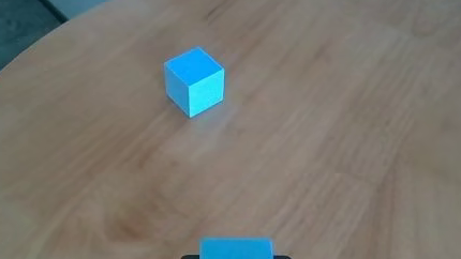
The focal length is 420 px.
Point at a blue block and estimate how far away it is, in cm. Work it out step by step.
Position in the image: (194, 78)
Opposite edges: (182, 55), (208, 107)
Apparent size = √((208 - 182)² + (107 - 55)²) = 58 px
Actual size ≈ 4.1 cm
Depth = focal length × actual size / apparent size = 420 × 4.1 / 58 = 29.7 cm
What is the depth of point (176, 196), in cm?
26.3
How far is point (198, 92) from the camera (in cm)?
28.8
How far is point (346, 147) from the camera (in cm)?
28.8
